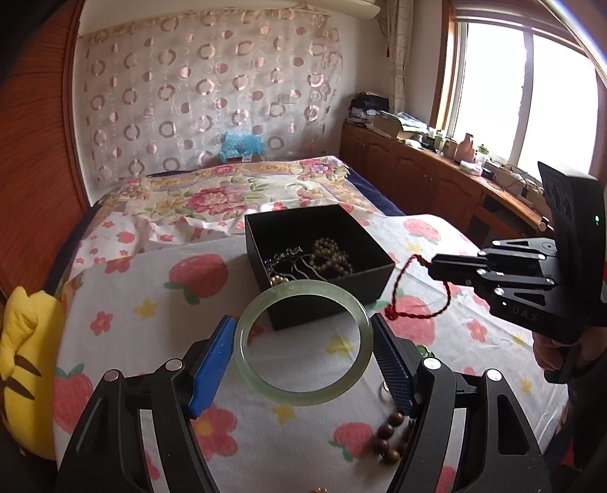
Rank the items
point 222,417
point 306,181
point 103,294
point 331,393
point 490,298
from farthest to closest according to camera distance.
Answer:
point 306,181 → point 103,294 → point 222,417 → point 490,298 → point 331,393

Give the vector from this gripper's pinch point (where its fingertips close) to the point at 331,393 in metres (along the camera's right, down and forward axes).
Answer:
(0.013, 0.028, -0.037)

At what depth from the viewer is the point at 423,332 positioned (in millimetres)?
225

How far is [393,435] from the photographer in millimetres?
141

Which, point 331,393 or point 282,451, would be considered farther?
point 282,451

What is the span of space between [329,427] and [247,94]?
6.920 ft

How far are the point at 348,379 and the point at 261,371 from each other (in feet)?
0.367

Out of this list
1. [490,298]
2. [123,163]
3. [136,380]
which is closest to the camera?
[136,380]

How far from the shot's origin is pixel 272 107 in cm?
170.2

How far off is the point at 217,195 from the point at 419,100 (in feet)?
6.151

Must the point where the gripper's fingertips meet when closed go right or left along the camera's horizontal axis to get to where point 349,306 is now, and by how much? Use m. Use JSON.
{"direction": "right", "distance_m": 0.025}

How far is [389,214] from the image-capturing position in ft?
3.360

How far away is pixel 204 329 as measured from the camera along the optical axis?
20.8cm

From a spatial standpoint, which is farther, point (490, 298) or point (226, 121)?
point (226, 121)

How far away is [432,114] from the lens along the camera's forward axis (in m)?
1.467

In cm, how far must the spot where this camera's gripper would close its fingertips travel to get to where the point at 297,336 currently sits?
9.4

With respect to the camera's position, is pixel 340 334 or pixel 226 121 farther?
pixel 226 121

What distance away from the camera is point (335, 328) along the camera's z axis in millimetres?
225

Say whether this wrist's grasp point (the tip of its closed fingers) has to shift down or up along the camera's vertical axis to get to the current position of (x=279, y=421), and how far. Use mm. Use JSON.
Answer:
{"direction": "down", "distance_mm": 94}

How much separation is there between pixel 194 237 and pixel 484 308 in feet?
2.609

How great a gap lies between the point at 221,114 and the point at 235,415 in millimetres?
2047

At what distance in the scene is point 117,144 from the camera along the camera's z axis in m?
1.302

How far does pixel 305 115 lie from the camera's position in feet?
5.950

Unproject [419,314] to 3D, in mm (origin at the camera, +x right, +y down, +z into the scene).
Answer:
(136, 67, 244)

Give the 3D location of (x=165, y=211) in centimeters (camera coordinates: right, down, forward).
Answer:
(-60.4, -20.5, 88.6)

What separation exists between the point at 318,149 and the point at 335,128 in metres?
0.285

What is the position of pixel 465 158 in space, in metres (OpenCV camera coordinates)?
(1.108, -0.678, 1.200)
